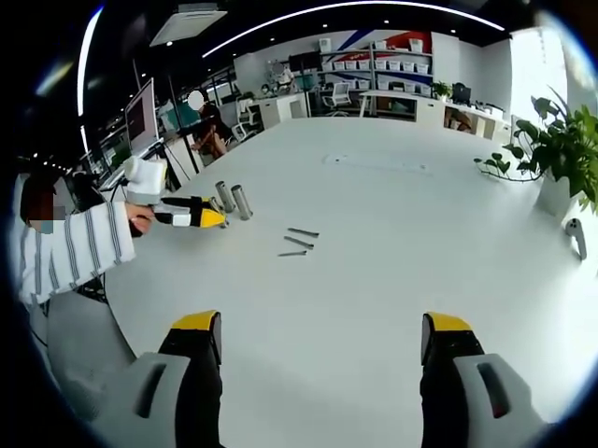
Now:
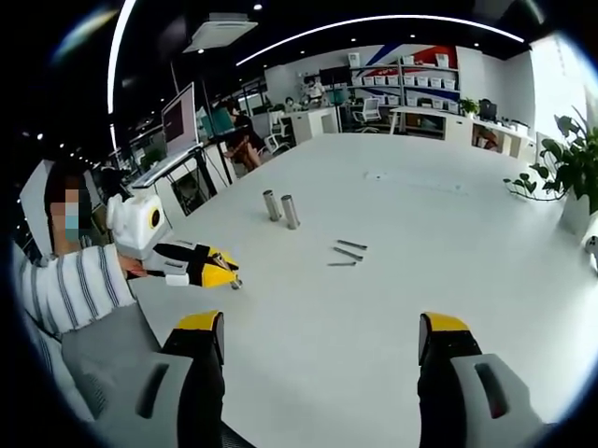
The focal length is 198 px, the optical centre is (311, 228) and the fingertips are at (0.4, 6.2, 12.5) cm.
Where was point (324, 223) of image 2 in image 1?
[279, 211]
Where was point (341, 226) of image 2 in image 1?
[296, 213]
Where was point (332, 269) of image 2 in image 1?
[281, 260]
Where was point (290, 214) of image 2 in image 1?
[241, 204]
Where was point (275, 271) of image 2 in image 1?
[225, 264]
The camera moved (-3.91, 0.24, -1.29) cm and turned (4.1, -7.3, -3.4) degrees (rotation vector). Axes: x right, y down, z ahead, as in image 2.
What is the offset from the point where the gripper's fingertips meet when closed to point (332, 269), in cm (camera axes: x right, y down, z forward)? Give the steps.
Match in image 1: (281, 260)
Lens distortion: small
Corrected for the turn = (281, 260) rotated by (-4.1, 7.3, 3.4) degrees = (304, 273)
Disparity in x = 304 - 332 = -28 px
Pixels from centre = 304 - 311 = -7 px
Depth = (focal length * move right - pixels from centre * move ahead) / disparity = (198 * (-3.91) - (-7) * (-1.29)) / (-28) = (-774.18 - 9.03) / (-28) = -783.21 / (-28) = 28.0 cm
Right of the camera = (x - centre x) * depth / focal length = (332 - 311) * 28.0 / 198 = 3.0 cm
Down from the camera = (y - centre y) * depth / focal length = (269 - 228) * 28.0 / 198 = 5.8 cm
From the fingertips = (right, down, depth) - fingertips = (3.0, 5.8, 28.0) - (0.4, 6.2, 12.5) = (2.6, -0.4, 15.5) cm
Between the fingers? no
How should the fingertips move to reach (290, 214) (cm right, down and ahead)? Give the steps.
Match in image 1: (241, 204)
Lens distortion: too large to triangulate
Depth ≈ 36.0 cm
Right of the camera ≈ -4.0 cm
Down from the camera ≈ -2.7 cm
From the fingertips = (right, down, depth) - fingertips = (-4.0, -2.7, 36.0) - (0.4, 6.2, 12.5) = (-4.4, -8.9, 23.5) cm
Between the fingers? no
